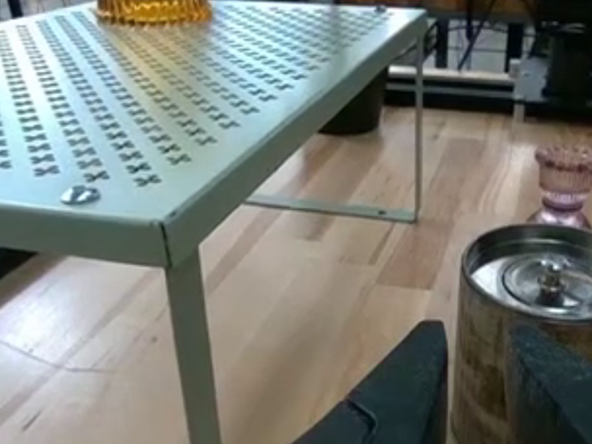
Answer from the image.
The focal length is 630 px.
**At what distance from the camera does pixel (170,279) appear?**
Around 0.172 m.

**What distance separates pixel (275,96) from the camera?**
Roughly 0.259 m.

**What is the distance between the camera and pixel (100,312)?**
Roughly 0.402 m.

**When you look at this photo, can you tell me which of the two, pixel (115,41) or pixel (491,256), is positioned farther away from the camera that took it?**
Probably pixel (115,41).

**Compute the depth of pixel (117,388) in camera coordinates.**
0.337 m or so.

**How far apart are pixel (117,388) and pixel (100,312) in real space, point to point?**
About 0.076 m apart.

